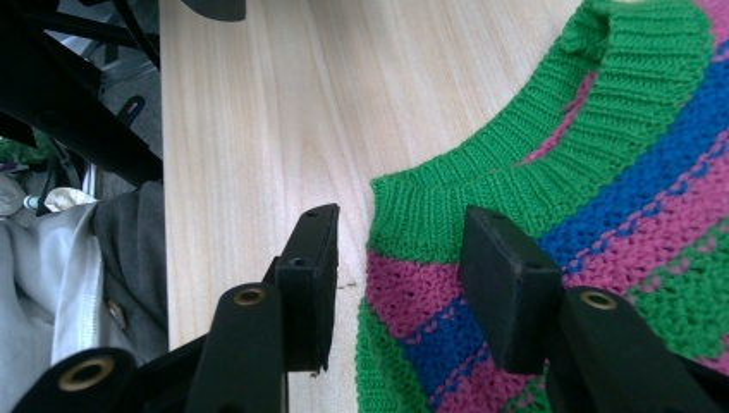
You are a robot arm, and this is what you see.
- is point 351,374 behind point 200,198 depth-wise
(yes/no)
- no
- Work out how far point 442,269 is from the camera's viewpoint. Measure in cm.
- approximately 9.8cm
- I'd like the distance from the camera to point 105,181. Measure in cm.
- approximately 115.9cm
